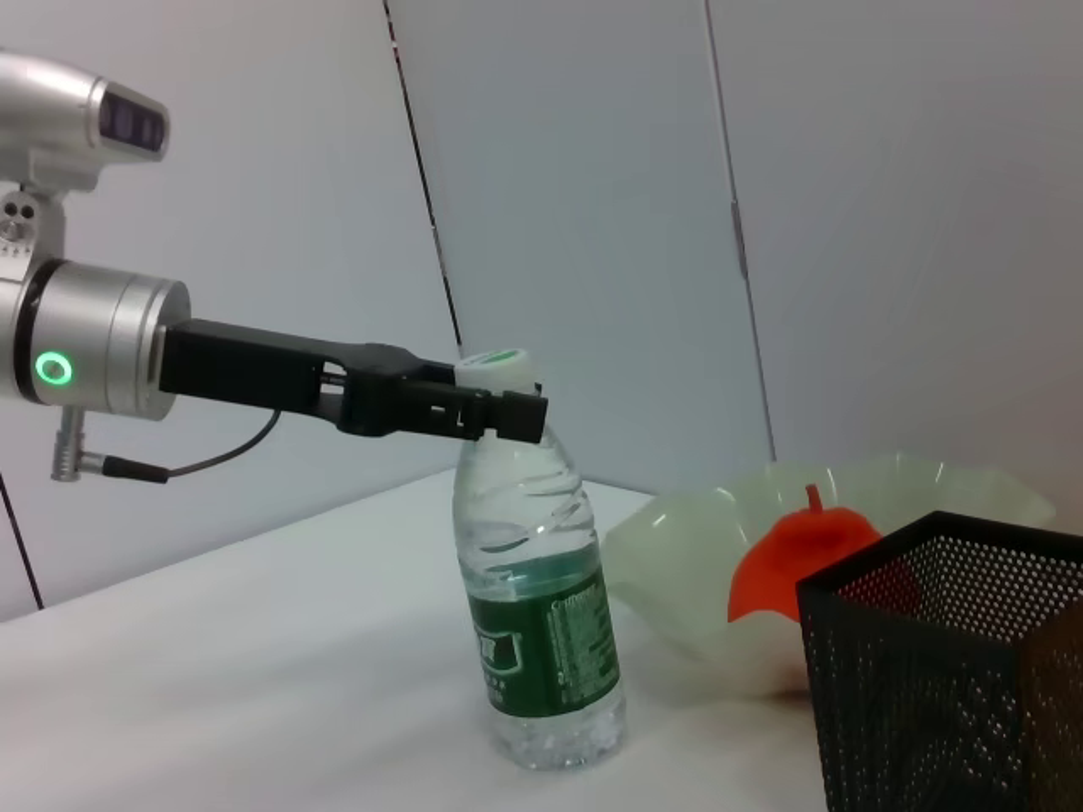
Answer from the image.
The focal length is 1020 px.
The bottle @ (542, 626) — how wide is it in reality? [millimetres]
57 millimetres or so.
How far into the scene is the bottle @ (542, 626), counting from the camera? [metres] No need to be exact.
Around 0.42 metres.
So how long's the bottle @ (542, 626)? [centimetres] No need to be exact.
14 centimetres, roughly.
